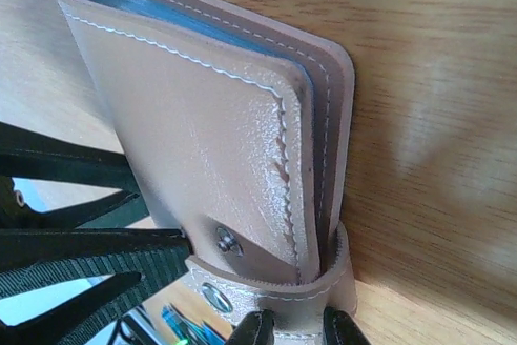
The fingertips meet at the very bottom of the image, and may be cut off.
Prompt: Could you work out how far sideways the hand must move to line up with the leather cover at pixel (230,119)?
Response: Left 11 millimetres.

